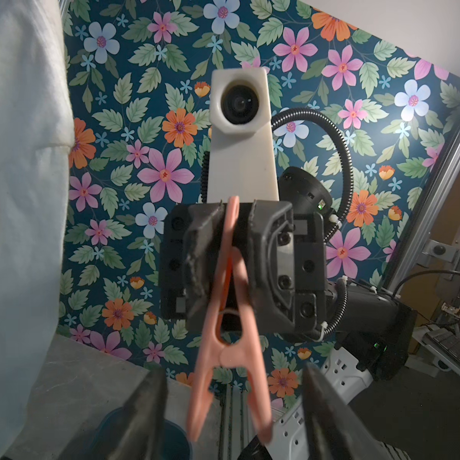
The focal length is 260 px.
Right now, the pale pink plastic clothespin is 11 mm from the gripper tips.
